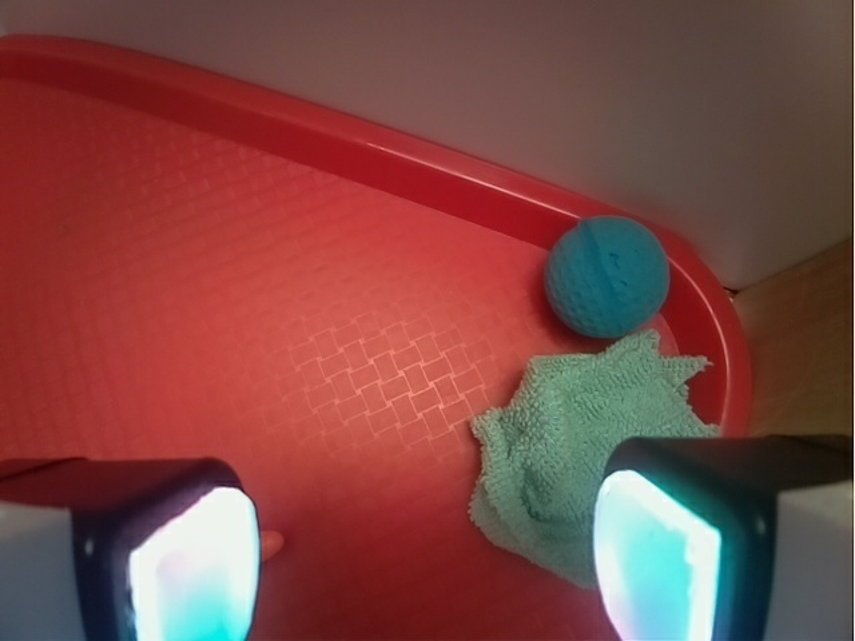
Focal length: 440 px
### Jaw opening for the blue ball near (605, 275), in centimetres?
3.7 centimetres

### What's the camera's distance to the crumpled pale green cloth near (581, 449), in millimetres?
130 millimetres

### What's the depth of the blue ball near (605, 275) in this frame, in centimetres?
13.1 centimetres

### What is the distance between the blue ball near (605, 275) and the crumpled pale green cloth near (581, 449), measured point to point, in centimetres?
5.2 centimetres

